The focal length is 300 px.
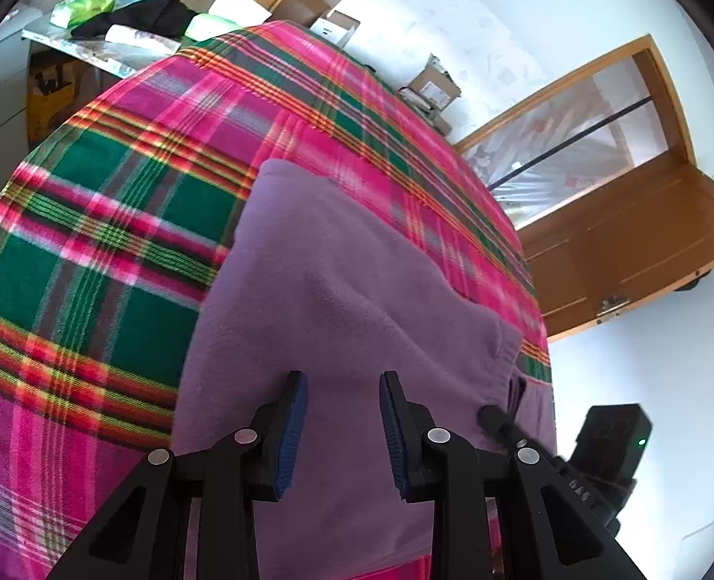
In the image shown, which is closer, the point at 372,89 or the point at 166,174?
the point at 166,174

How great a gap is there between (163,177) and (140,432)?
12.9cm

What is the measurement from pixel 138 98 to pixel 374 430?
25.0 centimetres

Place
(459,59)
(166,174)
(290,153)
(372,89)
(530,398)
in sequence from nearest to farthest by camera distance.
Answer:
(166,174), (290,153), (530,398), (372,89), (459,59)

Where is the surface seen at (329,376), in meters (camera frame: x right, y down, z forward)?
(-0.011, 0.037, 0.122)

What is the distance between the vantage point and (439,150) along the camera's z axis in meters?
0.496

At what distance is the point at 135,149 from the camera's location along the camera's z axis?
0.121 meters

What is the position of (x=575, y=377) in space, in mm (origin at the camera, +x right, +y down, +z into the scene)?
(1089, 417, 1130)

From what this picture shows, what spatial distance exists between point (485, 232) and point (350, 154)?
1.042 ft

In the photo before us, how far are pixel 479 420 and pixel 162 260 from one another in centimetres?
22.2

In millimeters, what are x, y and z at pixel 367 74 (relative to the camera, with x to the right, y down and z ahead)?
(22, -396, 439)

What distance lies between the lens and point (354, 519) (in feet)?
0.351

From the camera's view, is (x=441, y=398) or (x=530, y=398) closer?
(x=441, y=398)

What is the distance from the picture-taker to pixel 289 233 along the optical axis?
0.127m

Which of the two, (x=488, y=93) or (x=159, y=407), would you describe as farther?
(x=488, y=93)

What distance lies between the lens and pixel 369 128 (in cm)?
32.3

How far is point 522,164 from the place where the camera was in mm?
1542

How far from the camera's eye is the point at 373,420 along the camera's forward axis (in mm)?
129

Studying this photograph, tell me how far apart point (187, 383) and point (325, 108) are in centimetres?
29.3

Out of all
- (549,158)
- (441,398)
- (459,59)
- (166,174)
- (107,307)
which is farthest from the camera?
(549,158)

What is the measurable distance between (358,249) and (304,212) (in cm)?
3.4

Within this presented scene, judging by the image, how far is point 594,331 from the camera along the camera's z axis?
3.778ft

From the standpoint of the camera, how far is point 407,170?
13.42 inches
